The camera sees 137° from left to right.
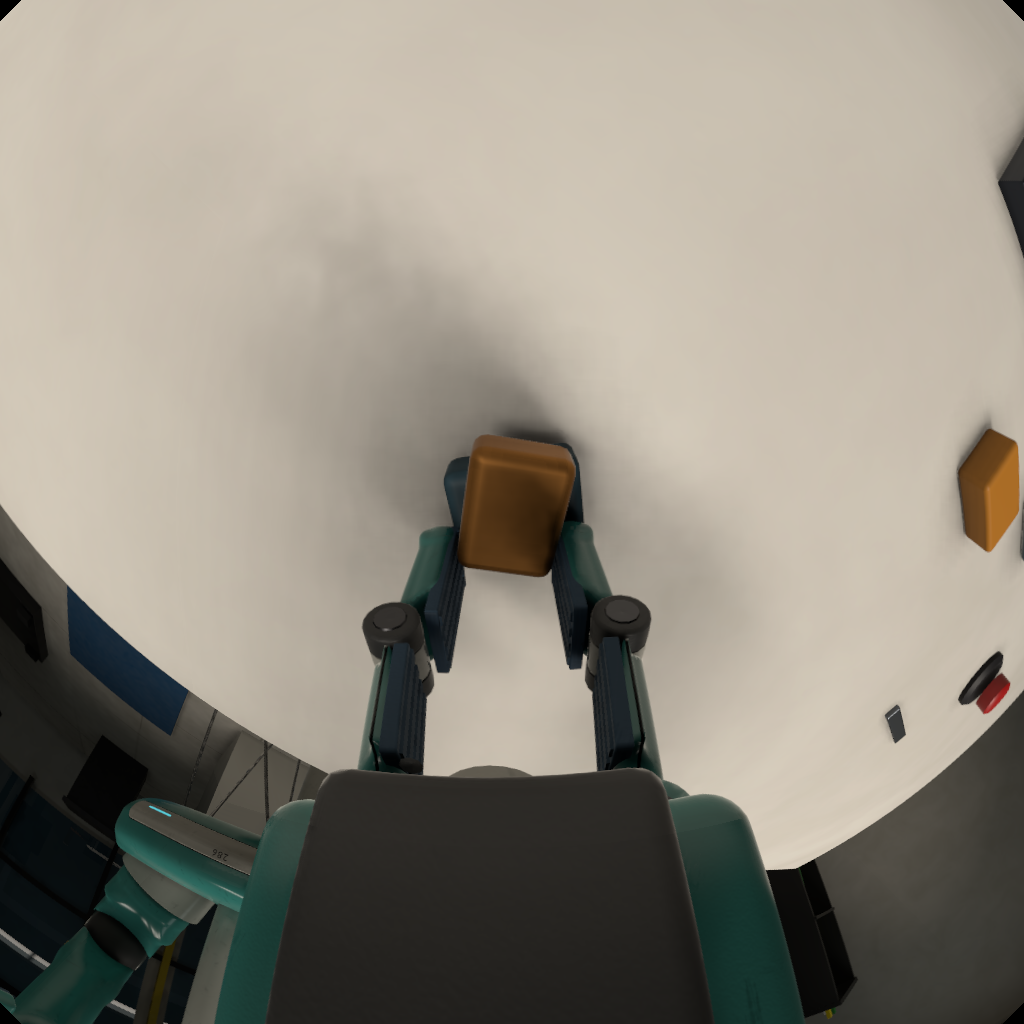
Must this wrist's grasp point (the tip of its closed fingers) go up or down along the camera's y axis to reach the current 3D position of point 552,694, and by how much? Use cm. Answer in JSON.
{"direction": "down", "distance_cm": 7.6}

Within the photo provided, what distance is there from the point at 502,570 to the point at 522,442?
1.54 inches

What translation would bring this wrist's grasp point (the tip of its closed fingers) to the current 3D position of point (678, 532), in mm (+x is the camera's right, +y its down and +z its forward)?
(71, -13, 34)

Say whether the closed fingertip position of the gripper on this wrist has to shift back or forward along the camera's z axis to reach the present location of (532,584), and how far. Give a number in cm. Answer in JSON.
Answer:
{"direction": "forward", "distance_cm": 4.4}

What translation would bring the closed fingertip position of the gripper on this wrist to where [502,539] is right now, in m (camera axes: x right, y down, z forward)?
(-0.001, -0.014, -0.010)

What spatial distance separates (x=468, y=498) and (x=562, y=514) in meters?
0.027

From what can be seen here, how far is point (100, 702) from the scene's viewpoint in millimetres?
1556

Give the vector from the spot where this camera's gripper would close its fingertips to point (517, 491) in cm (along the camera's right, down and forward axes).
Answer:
(0.3, -2.7, -1.8)

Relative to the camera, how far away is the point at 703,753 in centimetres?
25.6

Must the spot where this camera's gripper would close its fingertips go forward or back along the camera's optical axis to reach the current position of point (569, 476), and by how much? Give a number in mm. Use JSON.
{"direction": "back", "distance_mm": 19}

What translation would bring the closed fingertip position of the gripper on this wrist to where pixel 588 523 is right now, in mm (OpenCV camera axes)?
(31, -17, 31)

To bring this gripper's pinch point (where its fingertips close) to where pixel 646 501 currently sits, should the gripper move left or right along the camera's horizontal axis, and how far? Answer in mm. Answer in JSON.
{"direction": "right", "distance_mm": 54}

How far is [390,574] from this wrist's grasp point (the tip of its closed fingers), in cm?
6.5

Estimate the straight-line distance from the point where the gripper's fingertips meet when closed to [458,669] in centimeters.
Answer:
9.2

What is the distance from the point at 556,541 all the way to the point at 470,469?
0.033m

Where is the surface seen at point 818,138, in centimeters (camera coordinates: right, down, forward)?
(12.1, -14.8, 9.0)

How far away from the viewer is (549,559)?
0.128 meters

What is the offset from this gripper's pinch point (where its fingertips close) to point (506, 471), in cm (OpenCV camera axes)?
(0.0, -3.2, -2.0)

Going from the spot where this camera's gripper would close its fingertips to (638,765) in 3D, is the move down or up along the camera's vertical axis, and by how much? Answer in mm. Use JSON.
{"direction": "down", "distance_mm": 27}

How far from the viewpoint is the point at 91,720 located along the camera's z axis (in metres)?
1.705
